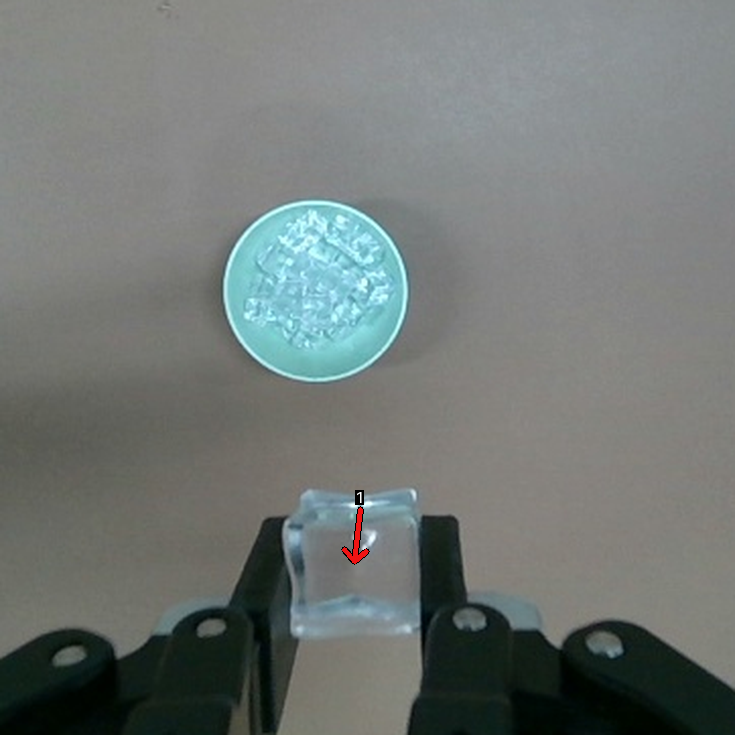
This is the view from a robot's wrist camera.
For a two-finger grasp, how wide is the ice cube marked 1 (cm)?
2.4 cm.

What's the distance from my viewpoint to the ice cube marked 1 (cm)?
14.4 cm.

